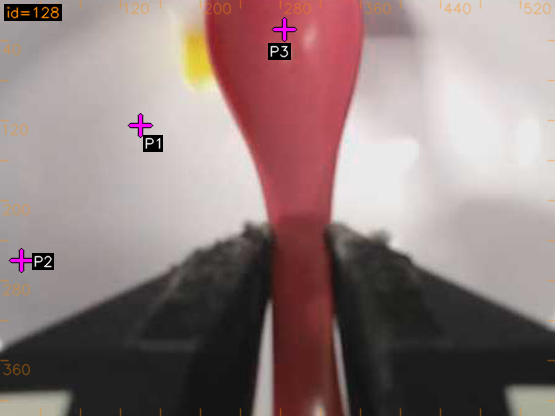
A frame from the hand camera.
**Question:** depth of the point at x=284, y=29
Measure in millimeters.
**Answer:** 178

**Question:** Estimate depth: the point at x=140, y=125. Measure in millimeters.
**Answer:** 232

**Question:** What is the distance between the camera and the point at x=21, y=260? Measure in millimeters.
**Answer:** 207

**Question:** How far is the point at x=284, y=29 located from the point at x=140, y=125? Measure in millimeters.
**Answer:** 69

